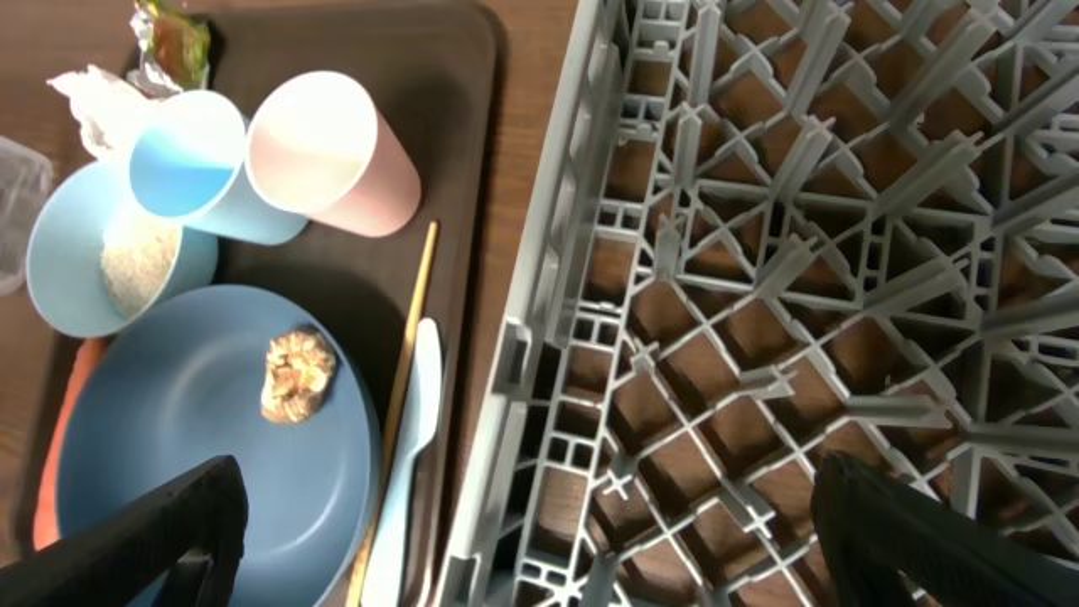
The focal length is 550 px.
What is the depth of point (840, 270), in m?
0.282
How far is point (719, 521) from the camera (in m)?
0.285
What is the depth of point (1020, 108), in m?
0.267
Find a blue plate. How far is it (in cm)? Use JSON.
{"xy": [166, 412], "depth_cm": 35.1}
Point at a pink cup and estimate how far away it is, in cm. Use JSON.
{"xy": [331, 171], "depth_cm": 33.2}
